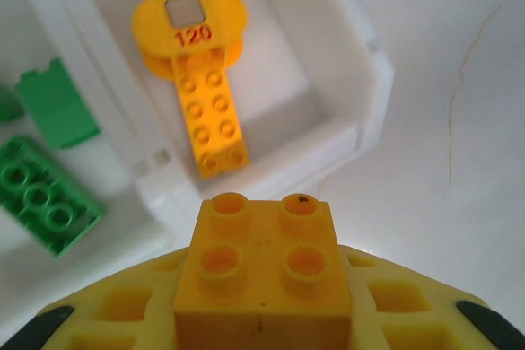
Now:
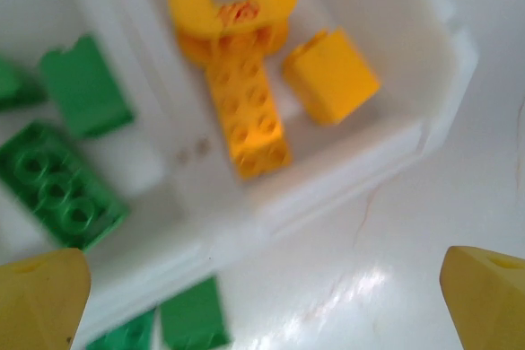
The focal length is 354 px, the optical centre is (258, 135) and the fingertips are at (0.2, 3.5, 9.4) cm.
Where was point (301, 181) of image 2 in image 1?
[254, 178]
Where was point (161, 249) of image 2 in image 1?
[134, 242]
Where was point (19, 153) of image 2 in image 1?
[2, 164]
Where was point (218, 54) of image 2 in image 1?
[178, 70]
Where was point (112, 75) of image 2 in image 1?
[82, 94]
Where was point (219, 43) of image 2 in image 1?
[178, 62]
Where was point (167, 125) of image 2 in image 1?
[130, 138]
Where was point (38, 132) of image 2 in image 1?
[17, 146]
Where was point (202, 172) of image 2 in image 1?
[162, 176]
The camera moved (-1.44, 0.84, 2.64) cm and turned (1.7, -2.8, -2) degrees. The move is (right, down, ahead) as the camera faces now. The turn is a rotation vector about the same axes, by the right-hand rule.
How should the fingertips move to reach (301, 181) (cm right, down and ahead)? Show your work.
In image 1: (254, 178)
Lens distortion: small
With the camera's turn undone = (254, 178) rotated by (-1.7, 2.8, 2) degrees = (270, 189)
Parallax in x = 270 - 301 = -31 px
Pixels from centre = 270 - 258 = 12 px
Depth = (focal length × move right - pixels from centre × move ahead) / parallax = (354 × (-1.44) - 12 × 2.64) / (-31) = (-509.76 - 31.68) / (-31) = -541.44 / (-31) = 17.5 cm
Right of the camera = (x - centre x) × depth / focal length = (301 - 258) × 17.5 / 354 = 2.1 cm
Down from the camera = (y - centre y) × depth / focal length = (181 - 135) × 17.5 / 354 = 2.3 cm
Offset = (right, down, depth) - fingertips = (2.1, 2.3, 17.5) - (0.2, 3.5, 9.4) = (1.9, -1.2, 8.1) cm
Between the fingers? no
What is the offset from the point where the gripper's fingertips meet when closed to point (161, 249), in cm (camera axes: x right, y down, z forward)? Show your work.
In image 1: (134, 242)
Lens distortion: small
With the camera's turn undone = (134, 242) rotated by (-1.7, 2.8, 2) degrees = (148, 248)
Parallax in x = 148 - 161 = -13 px
Pixels from centre = 148 - 258 = -110 px
Depth = (focal length × move right - pixels from centre × move ahead) / parallax = (354 × (-1.44) - (-110) × 2.64) / (-13) = (-509.76 - (-290.4)) / (-13) = -219.36 / (-13) = 16.9 cm
Right of the camera = (x - centre x) × depth / focal length = (161 - 258) × 16.9 / 354 = -4.6 cm
Down from the camera = (y - centre y) × depth / focal length = (249 - 135) × 16.9 / 354 = 5.4 cm
Offset = (right, down, depth) - fingertips = (-4.6, 5.4, 16.9) - (0.2, 3.5, 9.4) = (-4.8, 1.9, 7.5) cm
Between the fingers? no
